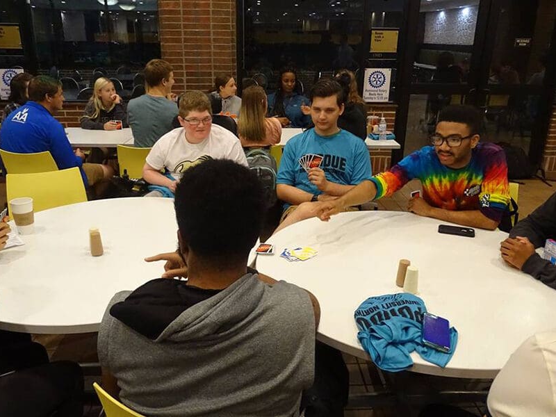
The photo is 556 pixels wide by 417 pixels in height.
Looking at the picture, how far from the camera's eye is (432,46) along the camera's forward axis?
5.56 meters

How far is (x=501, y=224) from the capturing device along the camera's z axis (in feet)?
8.08

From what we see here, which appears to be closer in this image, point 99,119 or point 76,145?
point 76,145

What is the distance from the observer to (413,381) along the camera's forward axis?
2034mm

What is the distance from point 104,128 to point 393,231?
3.47 m

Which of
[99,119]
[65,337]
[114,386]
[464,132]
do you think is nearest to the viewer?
[114,386]

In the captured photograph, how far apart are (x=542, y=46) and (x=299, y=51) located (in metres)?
2.91

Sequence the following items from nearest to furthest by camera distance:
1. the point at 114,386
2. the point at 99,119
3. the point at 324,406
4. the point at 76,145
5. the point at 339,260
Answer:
the point at 114,386 < the point at 324,406 < the point at 339,260 < the point at 76,145 < the point at 99,119

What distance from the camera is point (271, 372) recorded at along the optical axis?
40.5 inches

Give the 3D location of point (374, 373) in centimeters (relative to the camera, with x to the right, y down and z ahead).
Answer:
(50, 86, 241)

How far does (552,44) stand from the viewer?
5.59 metres

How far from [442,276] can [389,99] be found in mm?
4298

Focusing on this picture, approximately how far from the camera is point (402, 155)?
19.7 ft

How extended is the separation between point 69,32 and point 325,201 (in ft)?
15.4

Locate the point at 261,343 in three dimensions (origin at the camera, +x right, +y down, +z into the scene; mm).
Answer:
(-36, 295, 1000)

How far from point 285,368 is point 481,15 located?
18.5 feet

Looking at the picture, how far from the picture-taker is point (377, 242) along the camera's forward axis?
2.06 m

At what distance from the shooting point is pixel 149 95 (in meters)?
3.82

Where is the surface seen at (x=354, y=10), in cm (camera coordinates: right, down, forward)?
(90, -235, 547)

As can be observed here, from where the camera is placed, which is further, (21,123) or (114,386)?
(21,123)

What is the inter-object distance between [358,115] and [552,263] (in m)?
2.33

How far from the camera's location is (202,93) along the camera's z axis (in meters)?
2.85
